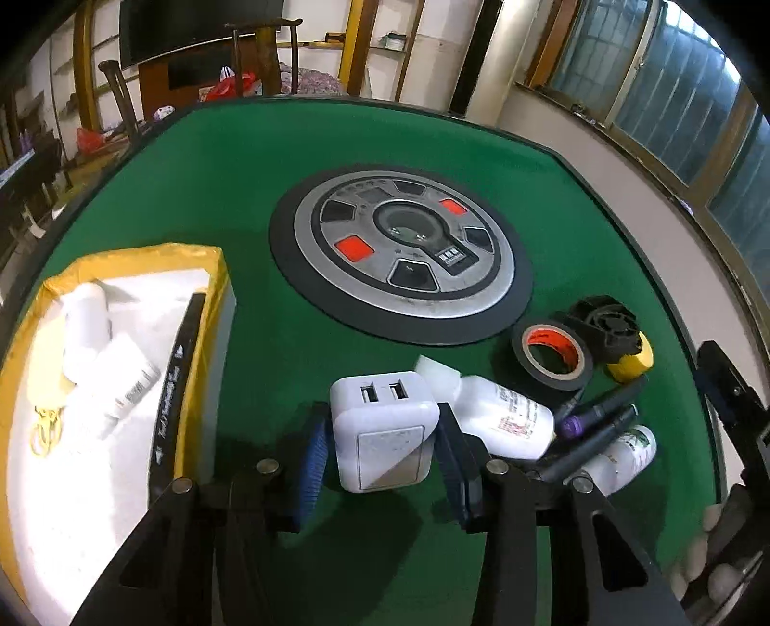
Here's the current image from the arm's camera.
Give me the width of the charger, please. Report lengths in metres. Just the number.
0.036

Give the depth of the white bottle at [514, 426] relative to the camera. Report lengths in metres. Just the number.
0.124

